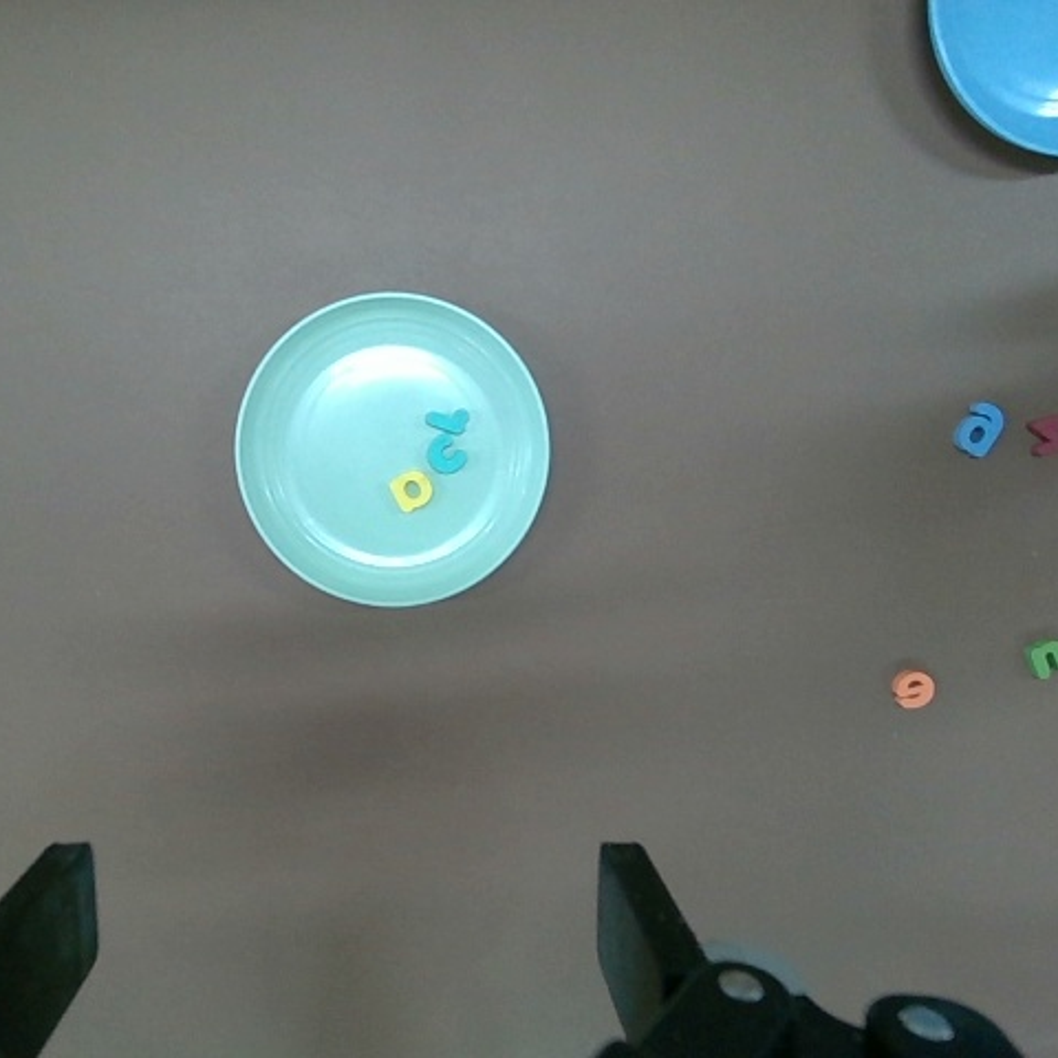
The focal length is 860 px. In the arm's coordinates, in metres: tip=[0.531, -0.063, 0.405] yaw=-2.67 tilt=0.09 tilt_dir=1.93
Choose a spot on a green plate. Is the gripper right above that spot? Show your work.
Green plate: pixel (344, 391)
Where the gripper would land: (393, 525)
Offset right in the image ~ -0.029 m
Offset up in the image ~ 0.088 m
Image right, in the arm's axes = (cos(yaw), sin(yaw)) = (cos(-2.67), sin(-2.67)) = (-0.891, -0.454)
Image up, in the arm's axes = (-sin(yaw), cos(yaw)) = (0.454, -0.891)
Move = offset right * image right + offset up * image up = -0.029 * (-0.891, -0.454) + 0.088 * (0.454, -0.891) = (0.066, -0.065) m
Target = tip + move = (0.531, -0.063) + (0.066, -0.065) = (0.597, -0.128) m
Length of the move = sqrt(0.066**2 + (-0.065)**2) = 0.093 m
Lined up (within 0.02 m)? 0.093 >= 0.02, so no
